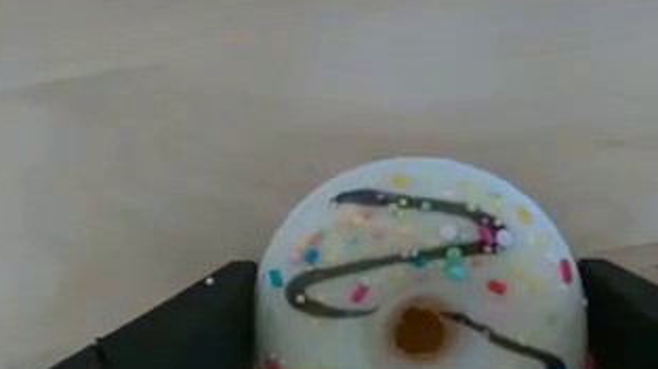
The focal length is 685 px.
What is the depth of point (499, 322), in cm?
8.9
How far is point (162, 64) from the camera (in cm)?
11.2
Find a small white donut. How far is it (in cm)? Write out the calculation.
Location: (419, 325)
Endpoints: (257, 330), (585, 330)
Span in the image = 585 − 257 = 328 px
Real span ≈ 4.4 cm
Distance = focal length × real span ÷ span in the image = 685 × 4.4 ÷ 328 = 9.2 cm
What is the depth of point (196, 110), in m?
0.11
